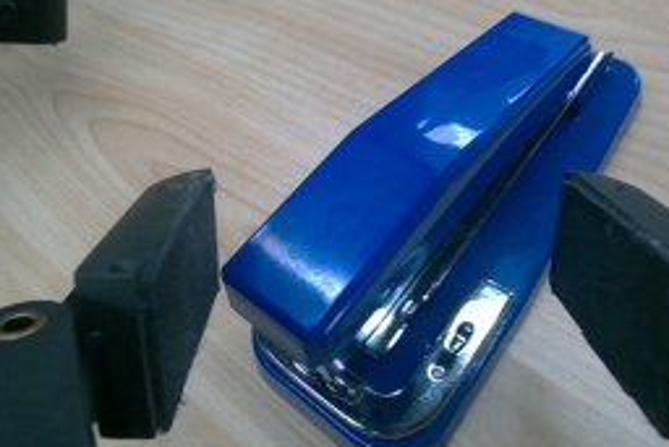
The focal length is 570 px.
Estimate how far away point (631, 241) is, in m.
0.078
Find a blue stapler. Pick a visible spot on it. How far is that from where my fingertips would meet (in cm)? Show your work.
Where the fingertips would meet: at (386, 213), depth ~ 11.2 cm
Blue stapler: at (382, 278), depth ~ 10.7 cm
Ahead = object depth - fingertip depth = 10.7 - 11.2 = -0.5 cm
Right of the fingertips ~ -0.1 cm
Down from the fingertips ~ 1.2 cm
Straight-line distance = sqrt(ahead**2 + right**2 + down**2) = sqrt((-0.5)**2 + (-0.1)**2 + 1.2**2) = 1.3 cm
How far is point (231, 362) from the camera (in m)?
0.156
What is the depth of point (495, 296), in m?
0.141
